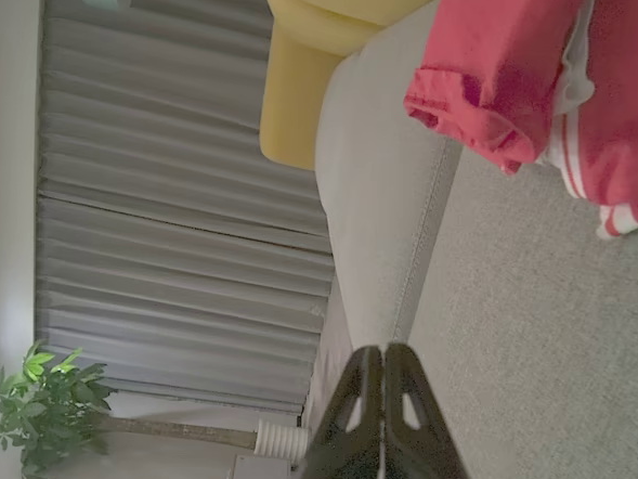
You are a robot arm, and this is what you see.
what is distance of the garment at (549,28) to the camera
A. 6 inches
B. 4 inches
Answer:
A. 6 inches
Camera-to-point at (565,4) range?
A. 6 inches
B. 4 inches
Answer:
A. 6 inches
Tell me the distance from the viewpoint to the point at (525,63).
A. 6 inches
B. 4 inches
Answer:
A. 6 inches
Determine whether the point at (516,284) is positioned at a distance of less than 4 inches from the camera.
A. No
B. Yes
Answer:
A. No
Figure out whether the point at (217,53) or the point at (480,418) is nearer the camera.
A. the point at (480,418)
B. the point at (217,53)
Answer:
A. the point at (480,418)
